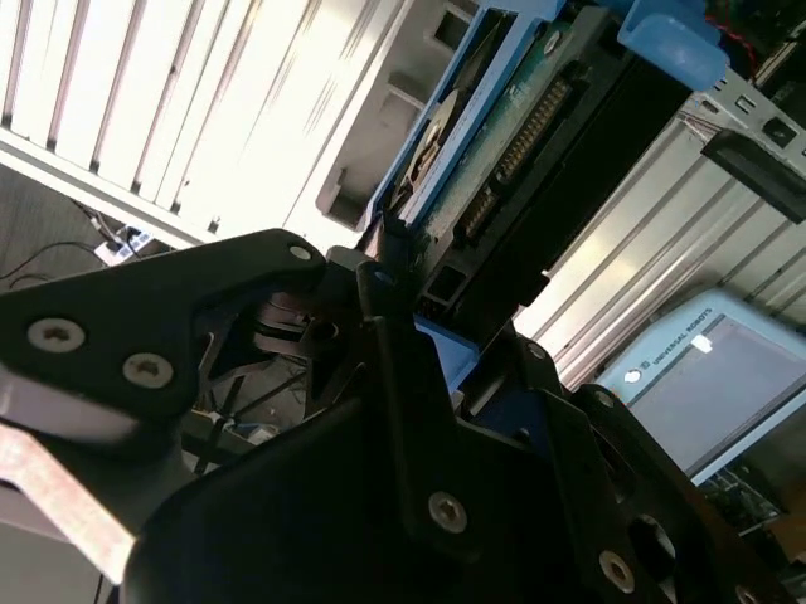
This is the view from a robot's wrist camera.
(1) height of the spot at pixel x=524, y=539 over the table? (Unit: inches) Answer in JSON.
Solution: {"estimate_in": 16.4}
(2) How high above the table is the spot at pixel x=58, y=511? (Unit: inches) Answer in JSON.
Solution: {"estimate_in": 16.7}
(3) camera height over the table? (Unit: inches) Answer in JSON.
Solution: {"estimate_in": 18.1}
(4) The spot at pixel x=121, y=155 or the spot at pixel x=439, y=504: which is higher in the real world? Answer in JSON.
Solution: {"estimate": "spot at pixel x=439, y=504"}
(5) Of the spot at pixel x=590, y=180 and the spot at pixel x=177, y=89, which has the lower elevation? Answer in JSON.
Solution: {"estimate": "spot at pixel x=177, y=89"}
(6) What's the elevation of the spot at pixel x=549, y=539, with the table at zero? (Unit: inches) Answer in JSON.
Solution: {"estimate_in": 16.4}
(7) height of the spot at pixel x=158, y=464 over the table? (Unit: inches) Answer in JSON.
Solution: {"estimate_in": 16.4}
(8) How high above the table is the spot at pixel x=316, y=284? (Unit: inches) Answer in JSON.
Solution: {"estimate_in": 14.4}
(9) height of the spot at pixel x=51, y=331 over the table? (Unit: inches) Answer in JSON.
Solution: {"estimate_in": 16.1}
